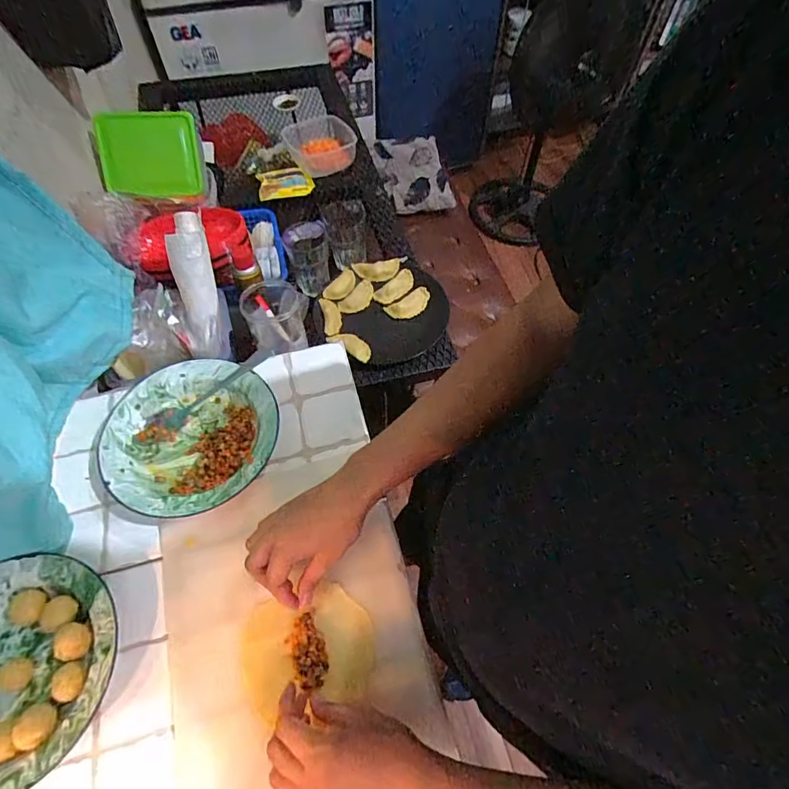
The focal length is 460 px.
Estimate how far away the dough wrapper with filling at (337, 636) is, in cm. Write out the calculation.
Edges: (241, 671), (374, 631)
Actual size ≈ 14.3 cm
Size in the image = √((374 - 241)² + (671 - 631)²) = 139 px
Depth = focal length · actual size / size in the image = 460 · 14.3 / 139 = 47.3 cm
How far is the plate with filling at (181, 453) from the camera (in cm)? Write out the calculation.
Edges: (95, 438), (278, 438)
Actual size ≈ 23.2 cm
Size in the image = 278 - 95 = 183 px
Depth = focal length · actual size / size in the image = 460 · 23.2 / 183 = 58.3 cm
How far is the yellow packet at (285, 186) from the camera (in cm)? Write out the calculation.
Edges: (258, 190), (314, 182)
Actual size ≈ 13.7 cm
Size in the image = √((314 - 258)² + (190 - 182)²) = 57 px
Depth = focal length · actual size / size in the image = 460 · 13.7 / 57 = 110.6 cm
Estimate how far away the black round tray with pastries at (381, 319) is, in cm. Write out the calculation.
Edges: (312, 312), (449, 312)
Actual size ≈ 27.4 cm
Size in the image = 449 - 312 = 137 px
Depth = focal length · actual size / size in the image = 460 · 27.4 / 137 = 92.0 cm
